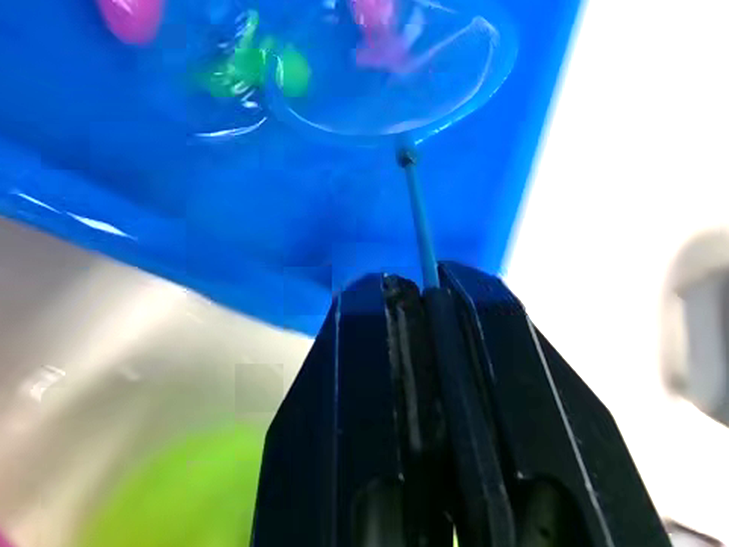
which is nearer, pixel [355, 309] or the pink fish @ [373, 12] Pixel [355, 309].
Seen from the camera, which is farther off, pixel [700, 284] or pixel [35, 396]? Pixel [700, 284].
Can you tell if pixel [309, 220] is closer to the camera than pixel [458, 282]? Nope.
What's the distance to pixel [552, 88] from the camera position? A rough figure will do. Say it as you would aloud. One hundred eighty-two millimetres.
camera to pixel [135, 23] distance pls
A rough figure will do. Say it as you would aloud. One hundred fifty-nine millimetres.
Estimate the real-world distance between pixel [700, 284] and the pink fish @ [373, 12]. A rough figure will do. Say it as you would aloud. Three hundred nineteen millimetres.
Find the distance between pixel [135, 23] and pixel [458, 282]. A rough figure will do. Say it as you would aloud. One hundred twenty-nine millimetres.
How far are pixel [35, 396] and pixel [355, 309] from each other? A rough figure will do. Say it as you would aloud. One hundred twenty-nine millimetres.
